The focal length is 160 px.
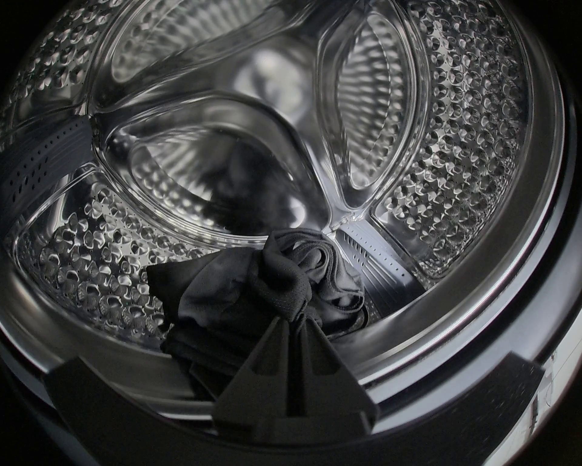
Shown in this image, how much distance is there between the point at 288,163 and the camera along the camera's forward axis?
19.6 centimetres

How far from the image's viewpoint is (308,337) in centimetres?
7.4

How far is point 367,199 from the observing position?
274 millimetres

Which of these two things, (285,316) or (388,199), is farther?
(388,199)

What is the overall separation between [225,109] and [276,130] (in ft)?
0.207

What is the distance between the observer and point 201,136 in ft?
0.514

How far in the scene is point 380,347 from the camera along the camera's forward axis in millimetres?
82

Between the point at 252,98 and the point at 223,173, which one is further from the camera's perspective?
the point at 223,173

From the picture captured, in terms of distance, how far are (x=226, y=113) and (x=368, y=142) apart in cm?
20.0

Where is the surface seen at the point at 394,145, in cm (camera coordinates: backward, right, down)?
(-21.3, 17.3, -14.7)

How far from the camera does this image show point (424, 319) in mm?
83

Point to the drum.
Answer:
(473, 122)

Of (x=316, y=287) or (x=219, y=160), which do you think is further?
(x=219, y=160)

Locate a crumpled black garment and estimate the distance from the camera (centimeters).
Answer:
(243, 291), 11.2 centimeters

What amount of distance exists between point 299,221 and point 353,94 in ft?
0.689

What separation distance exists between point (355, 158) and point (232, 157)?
179mm

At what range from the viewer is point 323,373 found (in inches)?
1.95

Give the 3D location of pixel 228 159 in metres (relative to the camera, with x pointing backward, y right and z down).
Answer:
(-0.197, -0.086, -0.102)

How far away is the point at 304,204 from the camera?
0.254 metres
